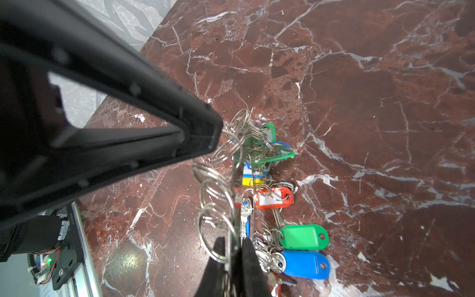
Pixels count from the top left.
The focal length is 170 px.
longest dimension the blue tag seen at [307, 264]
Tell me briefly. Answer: It measures roughly 1.6 in.
